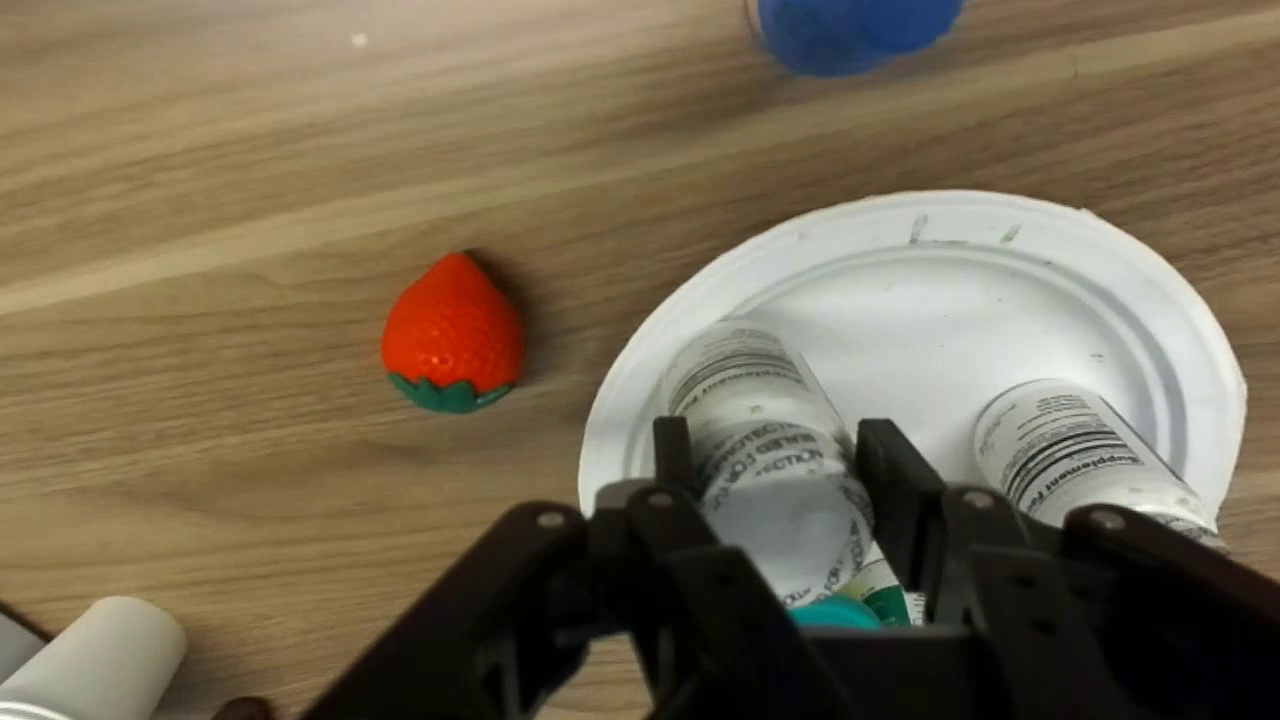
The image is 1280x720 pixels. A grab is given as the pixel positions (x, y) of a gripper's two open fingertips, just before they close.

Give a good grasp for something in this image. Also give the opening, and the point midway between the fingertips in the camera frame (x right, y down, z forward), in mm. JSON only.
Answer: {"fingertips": [[374, 271], [553, 381]], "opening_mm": 66, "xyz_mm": [-58, -12, 239]}

